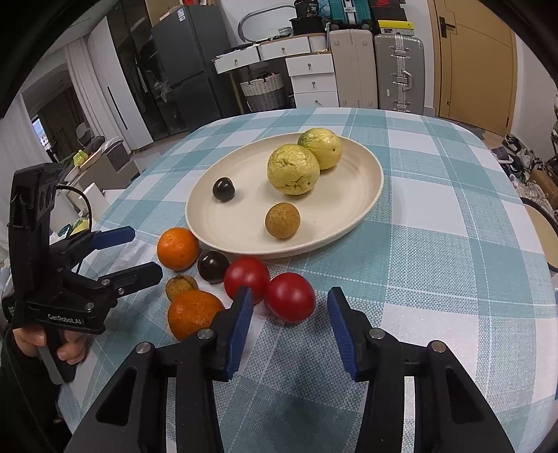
Operator: Pulled directly away from the camera, would the red tomato @ (291, 296) lead the way ahead of the dark plum?
Robot: no
Operator: Suppose the image is mirrored top-to-bottom; is the red tomato @ (291, 296) then positioned lower in it than the dark plum?
Robot: no
Operator: Rebuilding this photo as paper cutout layers, should the red tomato @ (291, 296) be placed behind the dark plum?
Robot: no
